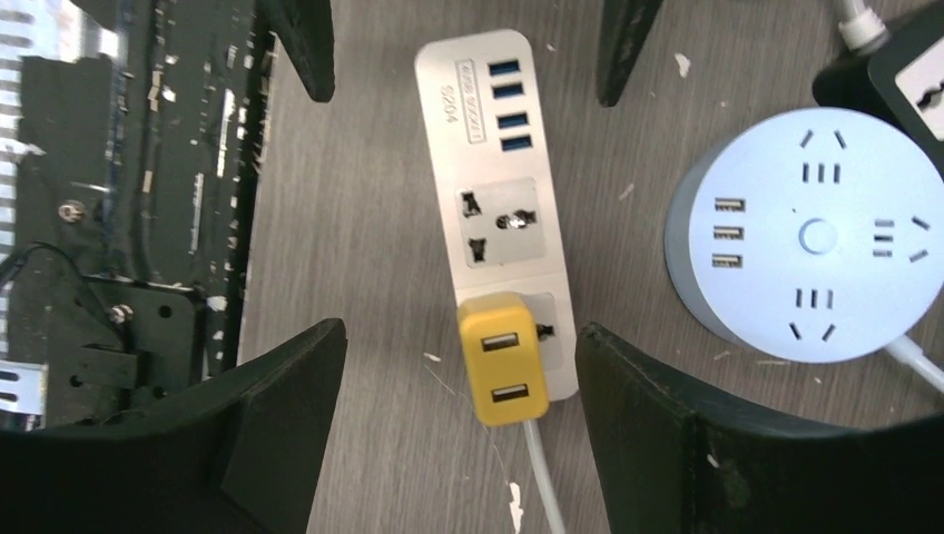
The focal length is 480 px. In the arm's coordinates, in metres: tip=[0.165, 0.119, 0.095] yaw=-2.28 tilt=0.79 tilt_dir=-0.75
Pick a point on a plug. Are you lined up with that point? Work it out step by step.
Plug: pixel (497, 319)
Going straight down, the gripper lands at: (455, 322)
Offset right in the image ≈ 0.014 m
Offset up in the image ≈ 0.003 m
Image right, in the arm's axes = (cos(yaw), sin(yaw)) = (cos(-2.28), sin(-2.28)) = (-0.651, -0.759)
Image up, in the arm's axes = (-sin(yaw), cos(yaw)) = (0.759, -0.651)
Move = offset right × image right + offset up × image up = 0.014 × (-0.651, -0.759) + 0.003 × (0.759, -0.651) = (-0.007, -0.013) m
New position = tip + move = (0.165, 0.119) + (-0.007, -0.013) = (0.158, 0.106) m
Distance to move = √((-0.007)² + (-0.013)²) = 0.015 m
Lined up (within 0.02 m)? 0.015 < 0.02, so yes
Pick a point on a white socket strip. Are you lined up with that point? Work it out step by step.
White socket strip: pixel (477, 80)
Going straight down, the gripper lands at: (455, 322)
Offset right in the image ≈ 0.010 m
Offset up in the image ≈ 0.093 m
Image right, in the arm's axes = (cos(yaw), sin(yaw)) = (cos(-2.28), sin(-2.28)) = (-0.651, -0.759)
Image up, in the arm's axes = (-sin(yaw), cos(yaw)) = (0.759, -0.651)
Move = offset right × image right + offset up × image up = 0.010 × (-0.651, -0.759) + 0.093 × (0.759, -0.651) = (0.064, -0.068) m
New position = tip + move = (0.165, 0.119) + (0.064, -0.068) = (0.229, 0.051) m
Distance to move = √(0.064² + (-0.068)²) = 0.093 m
Lined up (within 0.02 m)? 0.093 ≥ 0.02, so no
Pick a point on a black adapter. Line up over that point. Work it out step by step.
Black adapter: pixel (886, 82)
Going straight down, the gripper lands at: (455, 322)
Offset right in the image ≈ 0.178 m
Offset up in the image ≈ 0.092 m
Image right, in the arm's axes = (cos(yaw), sin(yaw)) = (cos(-2.28), sin(-2.28)) = (-0.651, -0.759)
Image up, in the arm's axes = (-sin(yaw), cos(yaw)) = (0.759, -0.651)
Move = offset right × image right + offset up × image up = 0.178 × (-0.651, -0.759) + 0.092 × (0.759, -0.651) = (-0.046, -0.195) m
New position = tip + move = (0.165, 0.119) + (-0.046, -0.195) = (0.119, -0.076) m
Distance to move = √((-0.046)² + (-0.195)²) = 0.200 m
Lined up already (within 0.02 m)? 0.200 ≥ 0.02, so no
